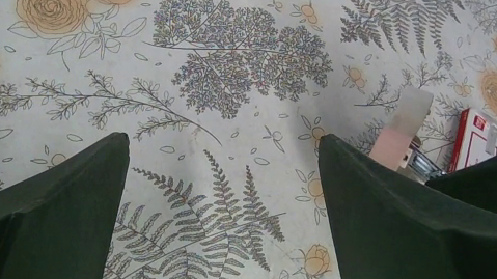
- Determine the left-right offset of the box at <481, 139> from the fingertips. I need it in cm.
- 19.8 cm to the right.
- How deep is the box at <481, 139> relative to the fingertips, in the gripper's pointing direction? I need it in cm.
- About 8.8 cm.
